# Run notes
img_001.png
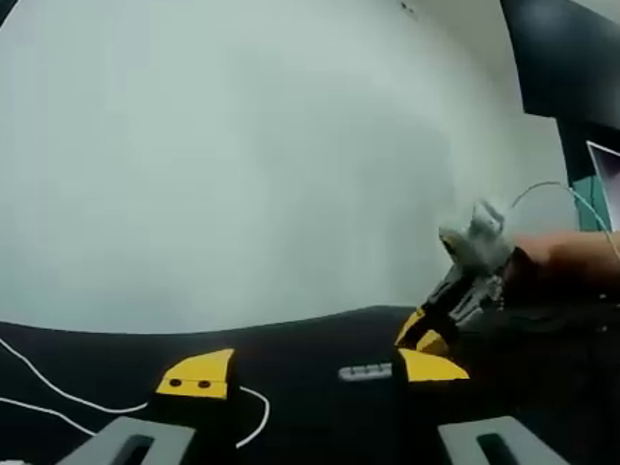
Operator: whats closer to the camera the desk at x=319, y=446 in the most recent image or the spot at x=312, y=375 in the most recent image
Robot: the desk at x=319, y=446 in the most recent image
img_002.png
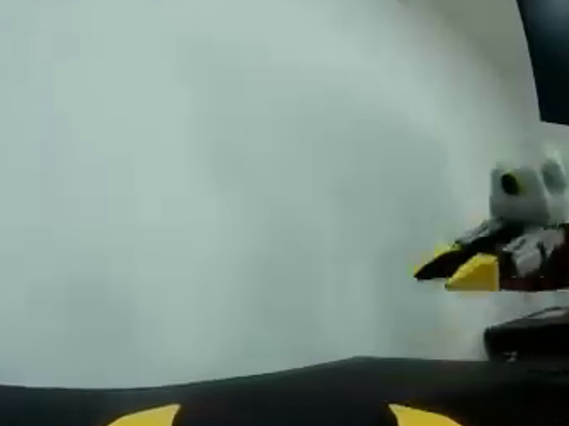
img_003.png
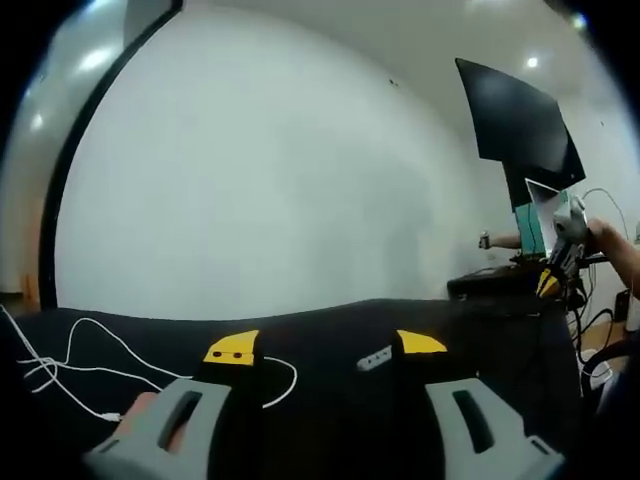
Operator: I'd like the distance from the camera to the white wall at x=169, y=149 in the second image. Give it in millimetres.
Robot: ~666 mm
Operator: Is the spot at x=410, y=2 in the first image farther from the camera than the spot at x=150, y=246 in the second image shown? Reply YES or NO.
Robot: YES
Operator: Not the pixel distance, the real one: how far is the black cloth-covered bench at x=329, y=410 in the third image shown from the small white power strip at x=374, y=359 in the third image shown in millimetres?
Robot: ~119 mm
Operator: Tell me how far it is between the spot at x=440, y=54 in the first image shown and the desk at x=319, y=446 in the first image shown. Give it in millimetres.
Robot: ~1891 mm
